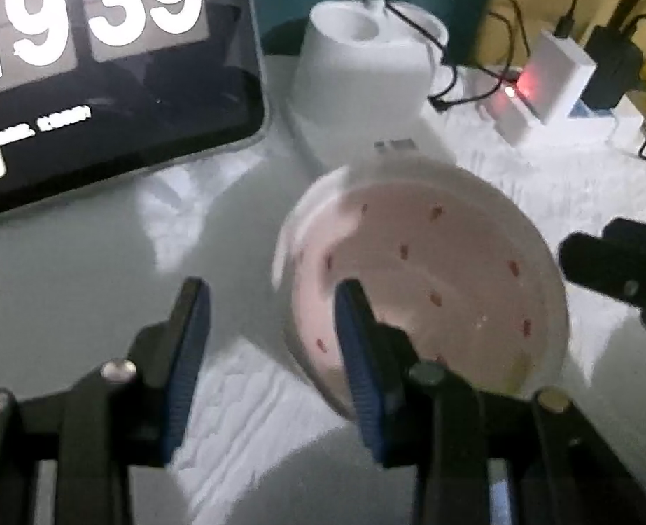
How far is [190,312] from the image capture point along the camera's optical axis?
0.333 ft

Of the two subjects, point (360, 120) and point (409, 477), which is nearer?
point (409, 477)

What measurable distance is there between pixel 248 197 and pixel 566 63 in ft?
0.755

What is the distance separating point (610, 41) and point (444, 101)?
16.2cm

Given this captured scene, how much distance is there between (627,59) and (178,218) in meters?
0.355

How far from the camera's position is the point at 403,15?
23.1 cm

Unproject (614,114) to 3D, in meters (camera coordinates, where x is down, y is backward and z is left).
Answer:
(-0.119, -0.314, -0.276)

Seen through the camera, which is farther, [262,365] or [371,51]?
[371,51]

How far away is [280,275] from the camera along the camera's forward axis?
141 millimetres

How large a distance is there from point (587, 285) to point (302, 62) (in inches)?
7.40

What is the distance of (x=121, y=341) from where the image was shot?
170mm

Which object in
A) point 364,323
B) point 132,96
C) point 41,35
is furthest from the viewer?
point 132,96

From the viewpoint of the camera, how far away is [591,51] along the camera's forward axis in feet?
0.914

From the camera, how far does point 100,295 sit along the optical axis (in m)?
0.177

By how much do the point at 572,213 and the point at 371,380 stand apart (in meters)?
0.255

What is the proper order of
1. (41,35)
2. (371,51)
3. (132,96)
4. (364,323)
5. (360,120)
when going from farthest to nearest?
(360,120) > (371,51) > (132,96) > (41,35) > (364,323)

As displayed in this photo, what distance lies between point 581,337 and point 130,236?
0.837 ft

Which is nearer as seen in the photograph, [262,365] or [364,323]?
[364,323]

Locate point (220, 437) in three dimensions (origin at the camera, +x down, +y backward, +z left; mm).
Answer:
(72, -162, 39)

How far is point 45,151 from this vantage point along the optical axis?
168 mm

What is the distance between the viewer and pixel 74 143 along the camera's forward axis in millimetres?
174

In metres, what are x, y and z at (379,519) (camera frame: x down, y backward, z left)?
(0.109, -0.157, -0.027)

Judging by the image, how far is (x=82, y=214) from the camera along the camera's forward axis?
7.63 inches
